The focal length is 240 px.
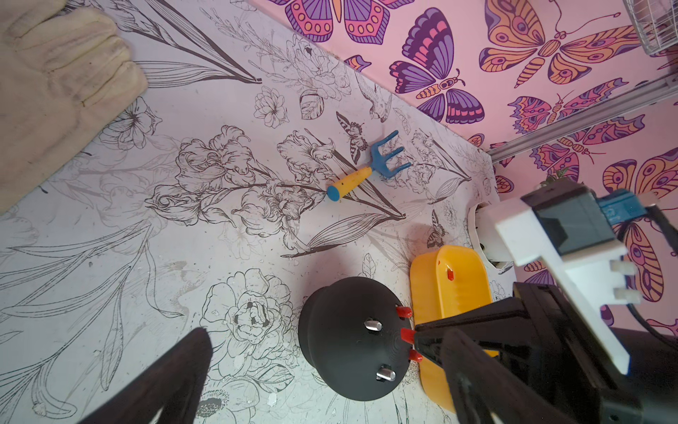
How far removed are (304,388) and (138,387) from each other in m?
0.276

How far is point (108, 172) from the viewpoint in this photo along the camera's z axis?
0.771 ft

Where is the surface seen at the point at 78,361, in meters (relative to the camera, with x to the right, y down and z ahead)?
(-0.204, 0.118, 0.195)

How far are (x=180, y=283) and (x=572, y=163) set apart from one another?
3.172 feet

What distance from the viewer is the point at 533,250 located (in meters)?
0.134

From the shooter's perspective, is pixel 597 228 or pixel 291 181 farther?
pixel 291 181

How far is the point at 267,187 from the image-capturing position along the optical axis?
0.325 meters

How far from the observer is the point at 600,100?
61.5 cm

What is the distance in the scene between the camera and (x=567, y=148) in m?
0.686

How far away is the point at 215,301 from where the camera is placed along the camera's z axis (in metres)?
0.258

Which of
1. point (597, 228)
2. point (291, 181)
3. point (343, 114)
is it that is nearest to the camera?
point (597, 228)

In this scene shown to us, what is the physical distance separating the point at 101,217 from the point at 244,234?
132mm

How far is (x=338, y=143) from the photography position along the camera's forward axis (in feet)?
1.376

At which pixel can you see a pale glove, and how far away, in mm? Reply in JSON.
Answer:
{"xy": [55, 84], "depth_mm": 222}

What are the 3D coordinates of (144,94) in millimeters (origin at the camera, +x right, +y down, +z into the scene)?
(-207, -121, 270)

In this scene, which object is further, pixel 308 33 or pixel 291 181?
pixel 308 33

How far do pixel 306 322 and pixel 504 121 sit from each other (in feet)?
2.520

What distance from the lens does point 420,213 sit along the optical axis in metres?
0.502
